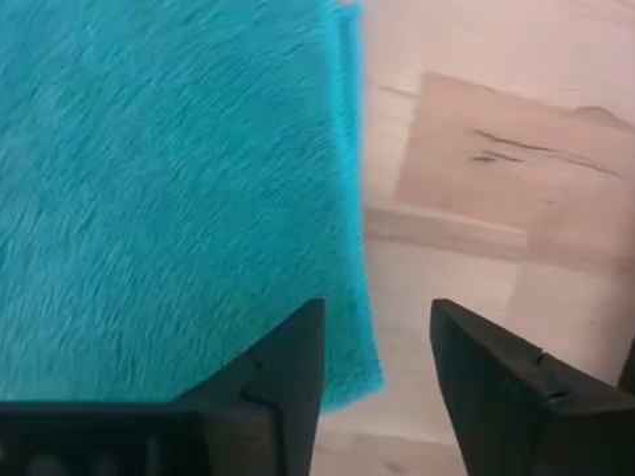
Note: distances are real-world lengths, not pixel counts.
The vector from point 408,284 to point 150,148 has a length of 96 mm.
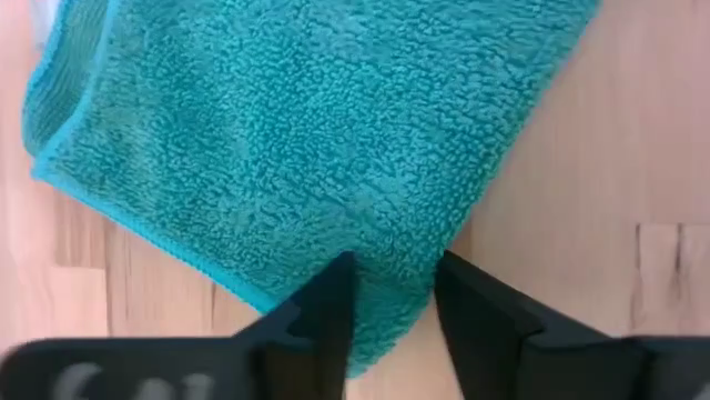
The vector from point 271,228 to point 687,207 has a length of 114 mm.
